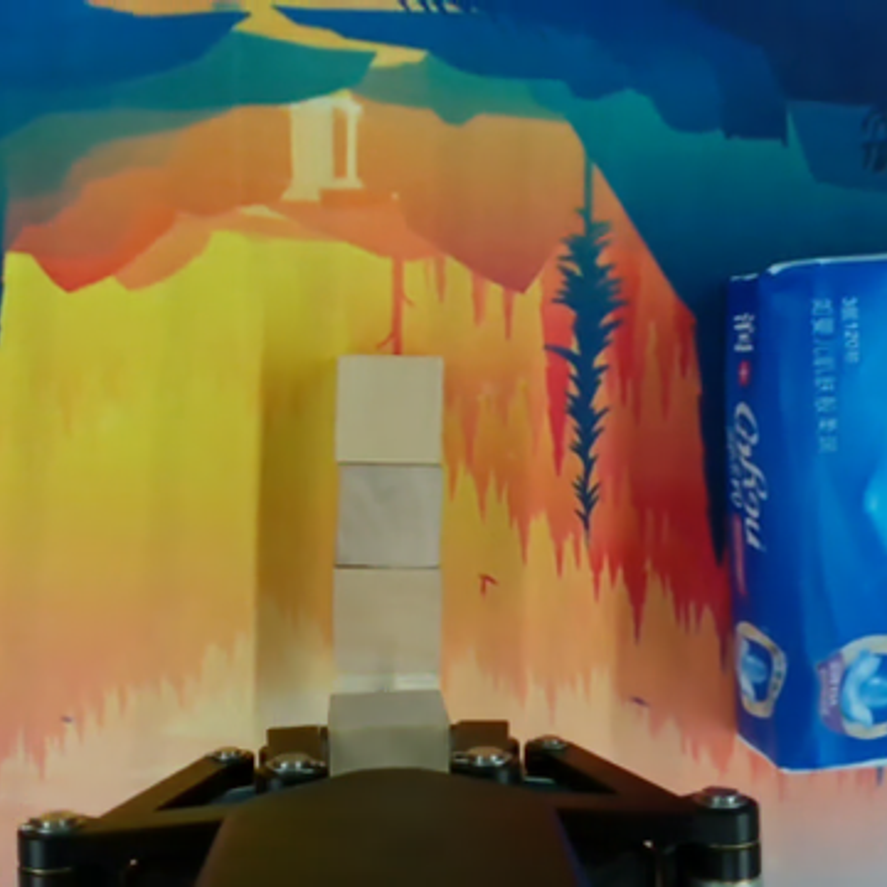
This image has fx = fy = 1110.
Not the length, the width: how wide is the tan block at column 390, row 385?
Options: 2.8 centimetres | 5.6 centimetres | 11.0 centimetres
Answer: 2.8 centimetres
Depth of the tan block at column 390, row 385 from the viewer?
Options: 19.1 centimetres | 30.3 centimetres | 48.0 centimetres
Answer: 30.3 centimetres
